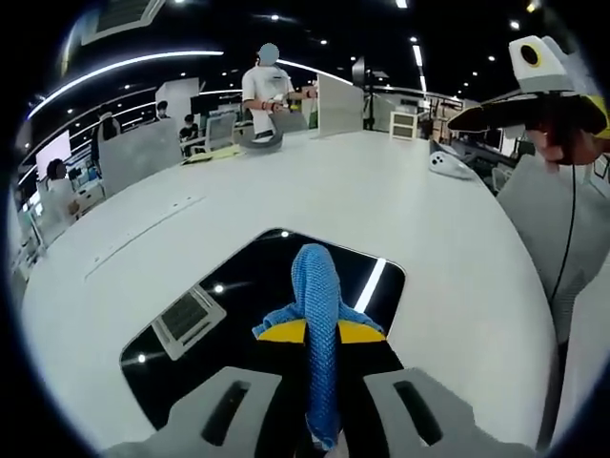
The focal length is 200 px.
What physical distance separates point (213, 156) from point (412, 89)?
253.14 inches

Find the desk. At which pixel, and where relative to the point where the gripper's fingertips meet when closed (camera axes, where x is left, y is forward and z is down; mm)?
(382, 191), offset (-121, 221, -126)

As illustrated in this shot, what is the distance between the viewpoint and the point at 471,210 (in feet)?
0.960

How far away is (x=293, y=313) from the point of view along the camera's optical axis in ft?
0.367

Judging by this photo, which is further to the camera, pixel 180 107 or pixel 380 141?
pixel 180 107

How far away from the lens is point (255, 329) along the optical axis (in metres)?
0.118

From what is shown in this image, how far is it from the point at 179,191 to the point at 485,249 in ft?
1.968

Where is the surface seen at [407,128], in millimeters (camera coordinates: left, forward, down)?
(-603, 1113, -698)

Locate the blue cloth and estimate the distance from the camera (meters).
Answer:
(317, 295), 0.112 meters

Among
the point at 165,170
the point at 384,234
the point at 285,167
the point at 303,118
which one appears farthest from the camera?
the point at 303,118

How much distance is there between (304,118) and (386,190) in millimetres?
1525

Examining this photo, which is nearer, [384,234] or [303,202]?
[384,234]

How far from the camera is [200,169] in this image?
1.855 feet

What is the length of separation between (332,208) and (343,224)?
4.7 cm

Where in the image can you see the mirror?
(200,334)

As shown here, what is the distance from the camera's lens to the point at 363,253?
197 mm

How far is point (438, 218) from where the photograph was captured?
26.5cm

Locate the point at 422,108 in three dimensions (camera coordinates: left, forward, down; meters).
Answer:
(-3.212, 4.629, -3.790)

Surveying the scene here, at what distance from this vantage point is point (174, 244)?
0.218m

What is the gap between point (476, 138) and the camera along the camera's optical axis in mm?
2246
